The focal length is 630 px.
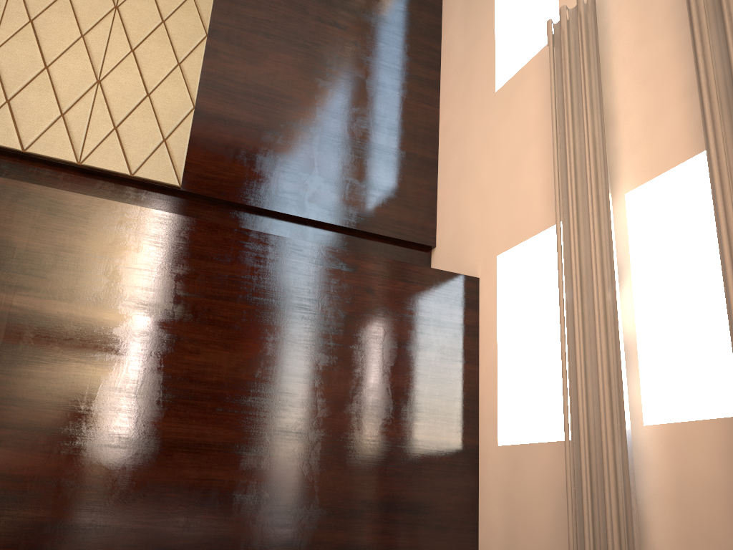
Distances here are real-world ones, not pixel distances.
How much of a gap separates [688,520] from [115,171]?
349 cm

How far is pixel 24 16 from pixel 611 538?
4.33 metres

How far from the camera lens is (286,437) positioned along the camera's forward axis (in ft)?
10.8

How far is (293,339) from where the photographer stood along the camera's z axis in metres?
3.45

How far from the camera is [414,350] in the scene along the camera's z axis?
12.2ft

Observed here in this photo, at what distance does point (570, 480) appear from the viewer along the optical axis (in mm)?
2816

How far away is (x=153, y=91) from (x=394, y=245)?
1.94 m

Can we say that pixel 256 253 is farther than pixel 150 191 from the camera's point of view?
No

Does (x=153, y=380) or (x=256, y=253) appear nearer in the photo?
(x=153, y=380)

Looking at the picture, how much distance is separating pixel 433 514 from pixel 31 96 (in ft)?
11.1

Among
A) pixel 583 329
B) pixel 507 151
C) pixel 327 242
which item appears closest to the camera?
pixel 583 329

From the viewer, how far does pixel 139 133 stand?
4017mm

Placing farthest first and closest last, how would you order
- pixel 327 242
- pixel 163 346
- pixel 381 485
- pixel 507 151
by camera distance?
1. pixel 327 242
2. pixel 507 151
3. pixel 381 485
4. pixel 163 346

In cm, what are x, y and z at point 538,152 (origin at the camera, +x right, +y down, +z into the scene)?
(100, -71, 369)

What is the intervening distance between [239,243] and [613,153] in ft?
6.52

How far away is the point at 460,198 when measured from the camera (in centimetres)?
449

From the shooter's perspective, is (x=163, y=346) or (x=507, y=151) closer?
(x=163, y=346)

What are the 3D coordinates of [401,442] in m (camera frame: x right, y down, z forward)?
(0.19, 0.93, 3.52)

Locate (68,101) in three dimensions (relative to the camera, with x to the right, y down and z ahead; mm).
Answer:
(-1831, -1066, 3899)

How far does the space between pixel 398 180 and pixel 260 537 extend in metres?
2.69

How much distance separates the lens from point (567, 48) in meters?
3.44

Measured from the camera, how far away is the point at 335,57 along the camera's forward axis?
483 centimetres

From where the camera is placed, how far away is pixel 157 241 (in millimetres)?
3308
